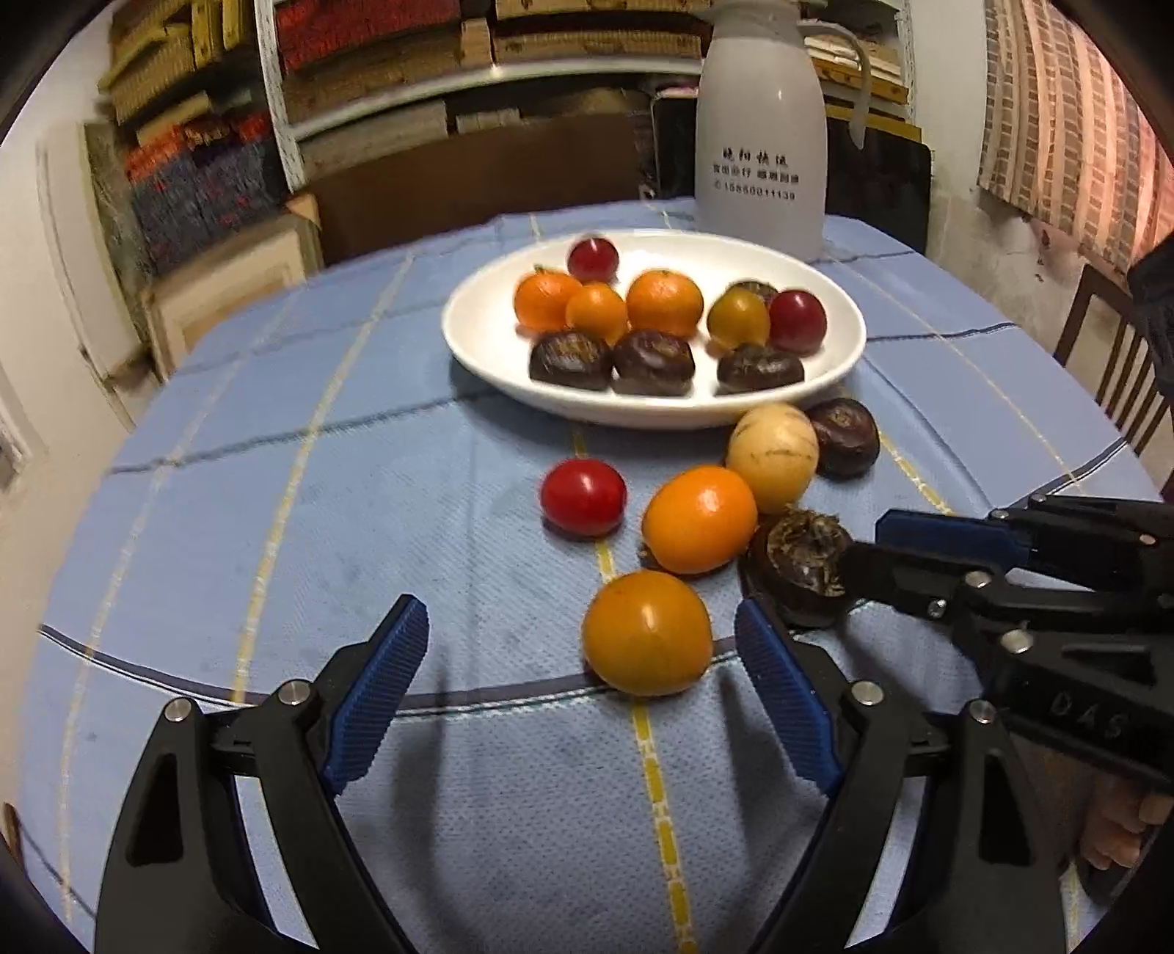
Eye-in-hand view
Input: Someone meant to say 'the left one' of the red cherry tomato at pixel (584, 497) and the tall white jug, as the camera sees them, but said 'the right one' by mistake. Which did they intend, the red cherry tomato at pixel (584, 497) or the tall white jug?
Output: the red cherry tomato
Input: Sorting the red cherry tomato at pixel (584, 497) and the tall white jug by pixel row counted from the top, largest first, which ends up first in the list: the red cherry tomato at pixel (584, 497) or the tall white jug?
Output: the red cherry tomato
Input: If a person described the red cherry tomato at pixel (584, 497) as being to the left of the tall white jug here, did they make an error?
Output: no
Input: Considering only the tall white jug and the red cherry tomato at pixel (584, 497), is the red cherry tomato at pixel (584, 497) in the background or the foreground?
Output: the foreground
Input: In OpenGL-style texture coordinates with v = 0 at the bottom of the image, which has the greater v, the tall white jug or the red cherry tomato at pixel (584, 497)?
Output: the tall white jug
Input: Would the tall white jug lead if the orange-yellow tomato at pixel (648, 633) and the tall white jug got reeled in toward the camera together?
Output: no
